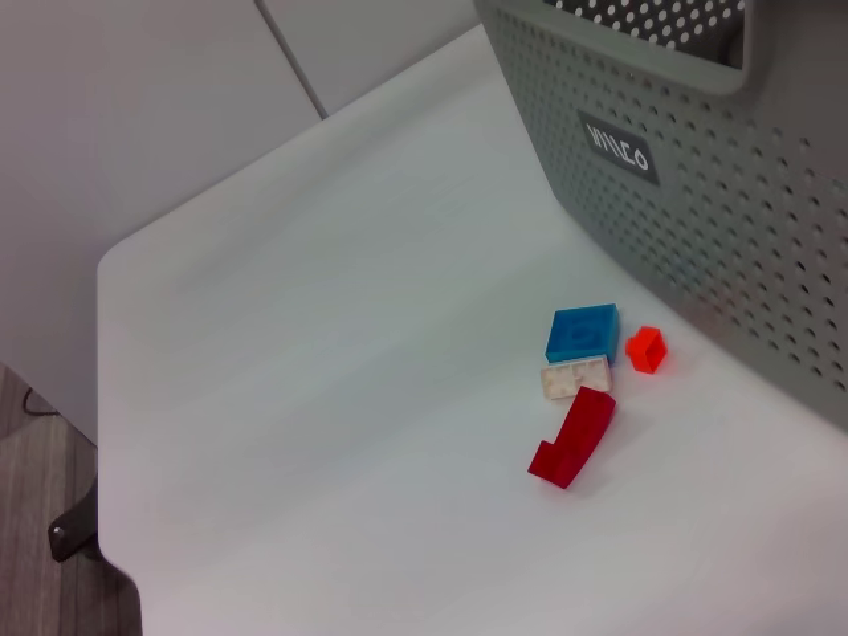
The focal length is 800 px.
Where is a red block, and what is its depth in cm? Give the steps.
Position in the image: (558, 463)
Edges: (546, 478), (603, 392)
Size in the image = √((603 - 546)² + (478 - 392)²) = 103 px
Actual size ≈ 4.8 cm
Distance = focal length × actual size / size in the image = 800 × 4.8 / 103 = 37.3 cm
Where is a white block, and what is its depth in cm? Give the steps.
Position in the image: (563, 378)
Edges: (543, 382), (610, 372)
Size in the image = √((610 - 543)² + (382 - 372)²) = 68 px
Actual size ≈ 3.3 cm
Distance = focal length × actual size / size in the image = 800 × 3.3 / 68 = 38.8 cm
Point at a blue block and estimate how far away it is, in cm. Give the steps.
Position in the image: (584, 331)
Edges: (550, 334), (618, 334)
Size in the image = 618 - 550 = 68 px
Actual size ≈ 3.3 cm
Distance = focal length × actual size / size in the image = 800 × 3.3 / 68 = 38.8 cm
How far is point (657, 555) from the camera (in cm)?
31.1
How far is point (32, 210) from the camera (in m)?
0.68
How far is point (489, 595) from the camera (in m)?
0.33
